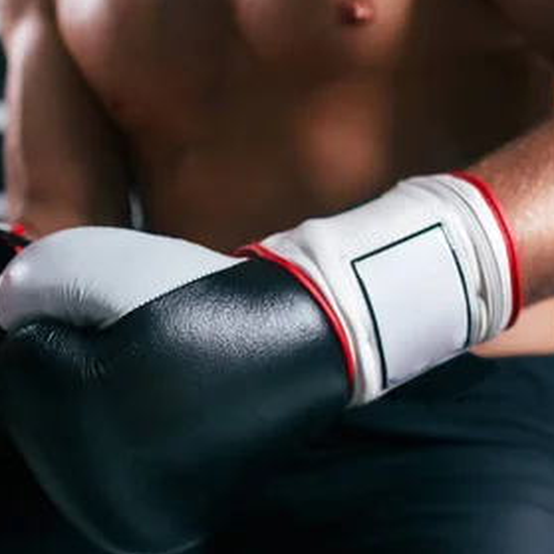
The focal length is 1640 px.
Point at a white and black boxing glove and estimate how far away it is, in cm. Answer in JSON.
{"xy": [233, 350], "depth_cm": 80.8}
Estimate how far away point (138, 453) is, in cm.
79.7
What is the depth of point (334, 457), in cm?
100.6
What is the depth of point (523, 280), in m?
0.882
